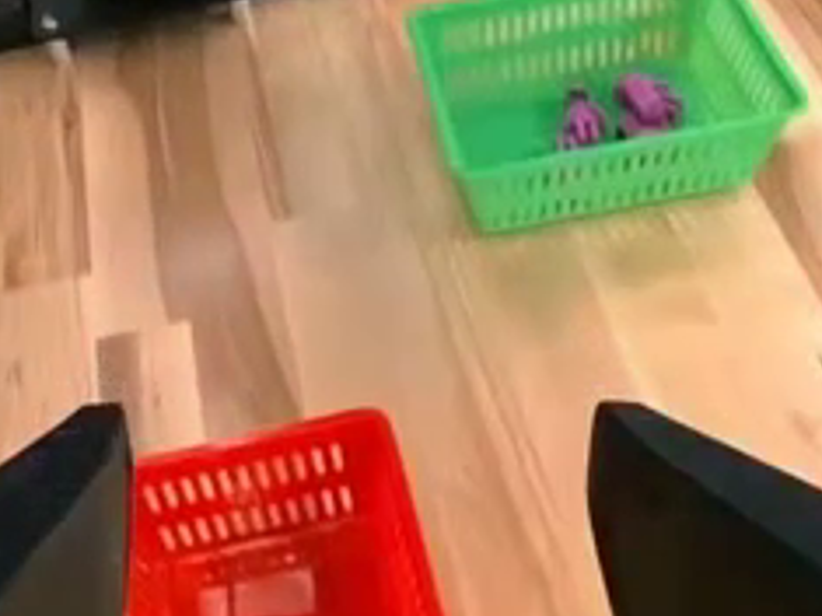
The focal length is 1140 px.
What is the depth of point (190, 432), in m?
0.48
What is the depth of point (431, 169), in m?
0.55
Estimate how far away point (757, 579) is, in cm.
7.5
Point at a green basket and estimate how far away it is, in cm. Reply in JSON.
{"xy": [533, 43], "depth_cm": 55.9}
